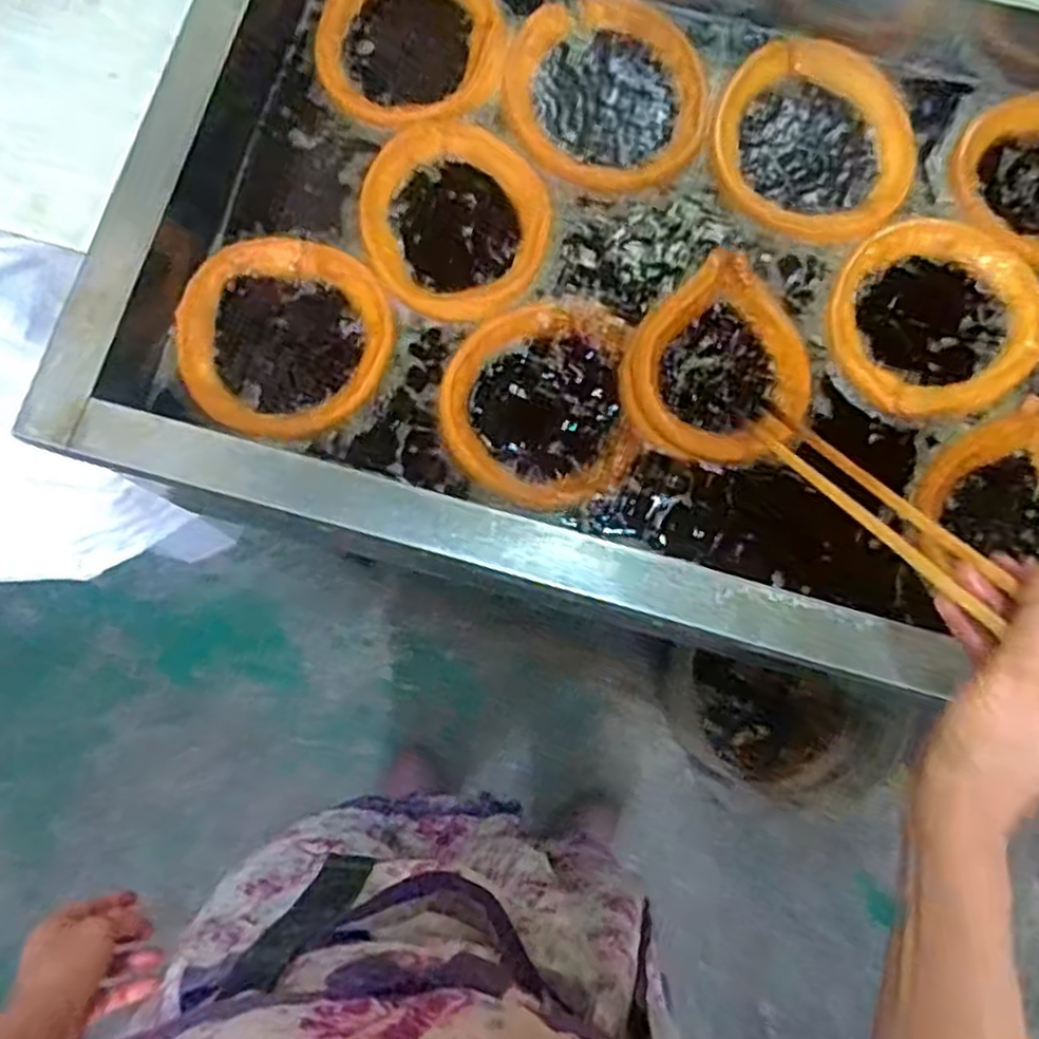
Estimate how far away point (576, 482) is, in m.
0.626
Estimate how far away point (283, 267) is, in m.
0.640
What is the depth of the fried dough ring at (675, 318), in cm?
63.7
